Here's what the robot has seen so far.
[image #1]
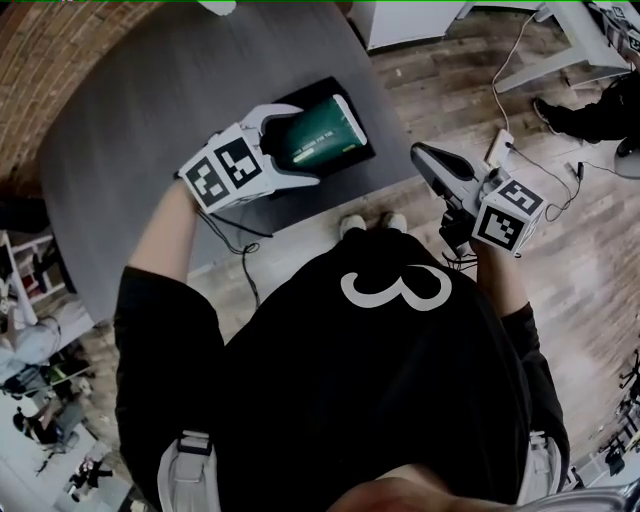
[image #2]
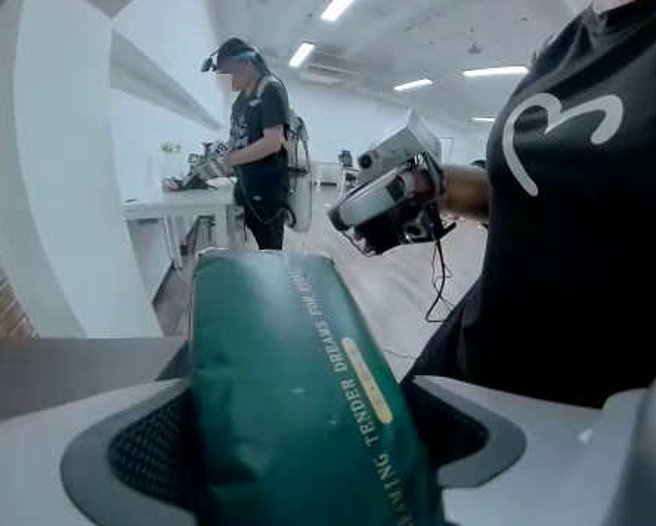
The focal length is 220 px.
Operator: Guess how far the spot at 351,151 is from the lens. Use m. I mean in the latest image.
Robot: 5.09 m
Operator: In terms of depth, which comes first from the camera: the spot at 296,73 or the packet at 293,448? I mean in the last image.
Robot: The packet at 293,448
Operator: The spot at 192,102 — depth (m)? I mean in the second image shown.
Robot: 1.69 m
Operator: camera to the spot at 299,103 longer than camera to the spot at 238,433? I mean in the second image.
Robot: Yes
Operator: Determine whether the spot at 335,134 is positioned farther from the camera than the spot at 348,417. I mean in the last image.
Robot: Yes
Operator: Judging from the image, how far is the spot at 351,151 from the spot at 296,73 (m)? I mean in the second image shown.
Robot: 2.19 m
